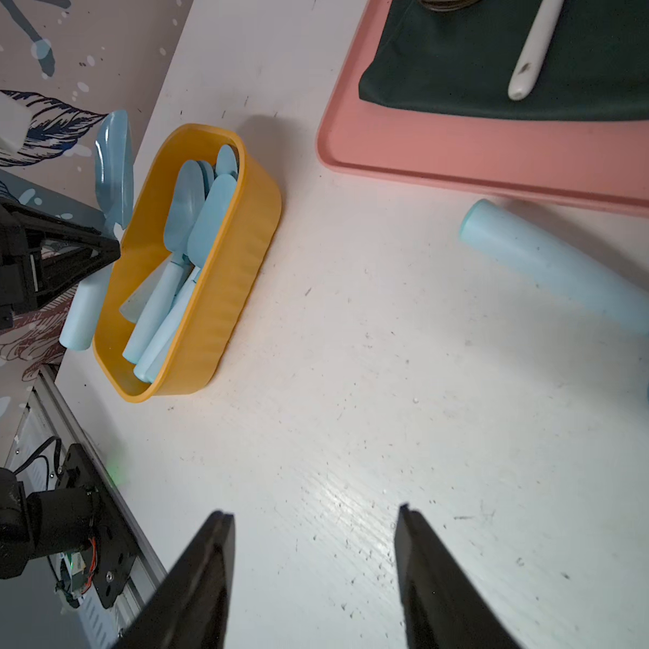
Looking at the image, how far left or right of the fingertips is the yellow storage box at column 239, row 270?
Left 6.6 centimetres.
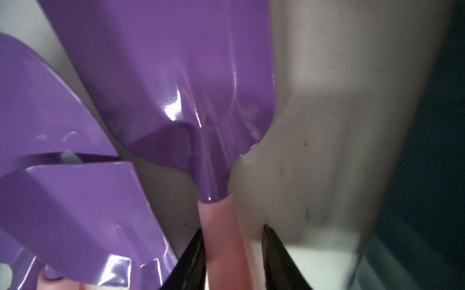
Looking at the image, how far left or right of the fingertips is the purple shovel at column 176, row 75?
Left 2.3 centimetres.
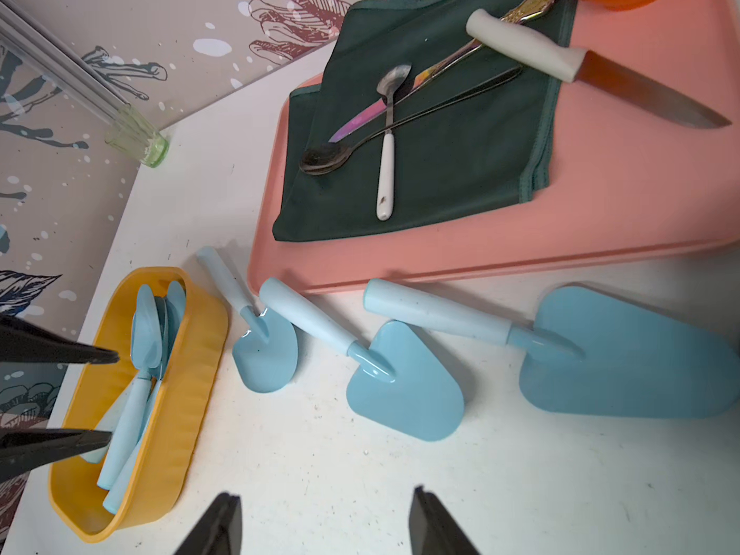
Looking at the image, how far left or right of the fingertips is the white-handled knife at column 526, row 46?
Right 15.6 centimetres.
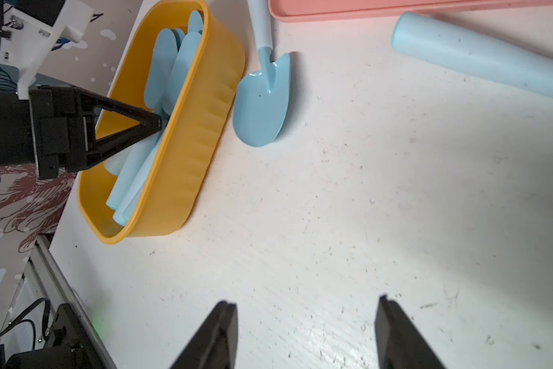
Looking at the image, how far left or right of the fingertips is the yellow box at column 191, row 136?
Left 11.1 centimetres.
